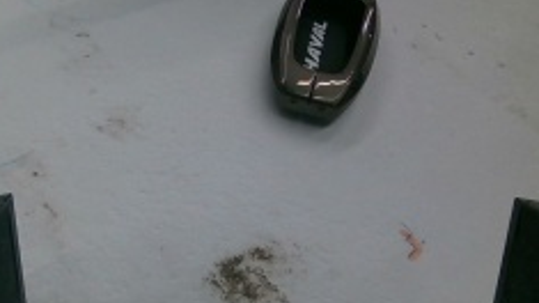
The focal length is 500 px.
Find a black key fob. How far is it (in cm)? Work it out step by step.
Pixel: (324, 42)
Edge pixels: (283, 14), (378, 41)
Span in pixels = sqrt((378 - 283)**2 + (41 - 14)**2) = 99 px
Physical span ~ 4.0 cm
Distance from the camera = focal length * physical span / span in pixels = 500 * 4.0 / 99 = 20.2 cm
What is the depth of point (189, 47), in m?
0.214
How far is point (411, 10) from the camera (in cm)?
24.9
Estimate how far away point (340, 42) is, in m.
0.206
